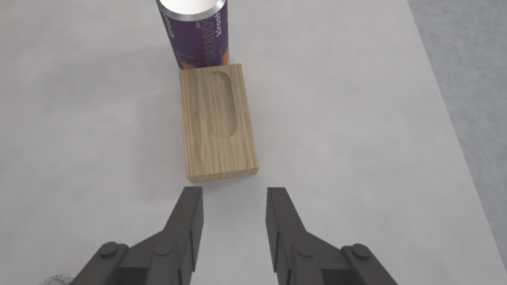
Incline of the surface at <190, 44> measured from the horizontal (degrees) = 90
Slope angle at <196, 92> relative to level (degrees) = 0
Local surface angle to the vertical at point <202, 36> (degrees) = 0
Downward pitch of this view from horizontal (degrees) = 71
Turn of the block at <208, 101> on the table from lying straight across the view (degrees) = 81
